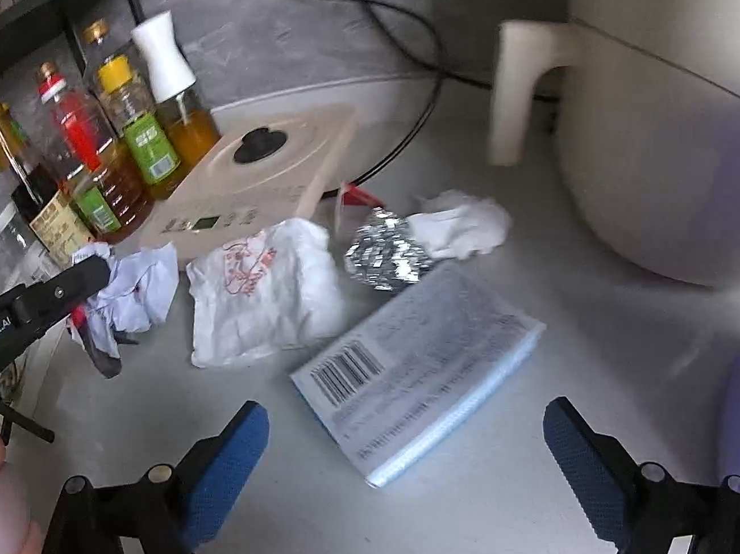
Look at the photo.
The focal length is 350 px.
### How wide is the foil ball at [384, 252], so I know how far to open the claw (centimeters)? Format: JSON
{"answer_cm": 4.2}

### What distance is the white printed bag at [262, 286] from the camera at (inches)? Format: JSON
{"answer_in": 7.7}

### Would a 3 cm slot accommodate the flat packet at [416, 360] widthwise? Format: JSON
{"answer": false}

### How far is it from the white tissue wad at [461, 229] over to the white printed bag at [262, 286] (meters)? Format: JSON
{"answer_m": 0.121}

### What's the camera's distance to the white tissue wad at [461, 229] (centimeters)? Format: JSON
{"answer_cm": 19.6}

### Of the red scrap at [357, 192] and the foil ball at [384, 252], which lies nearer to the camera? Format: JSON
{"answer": "foil ball"}

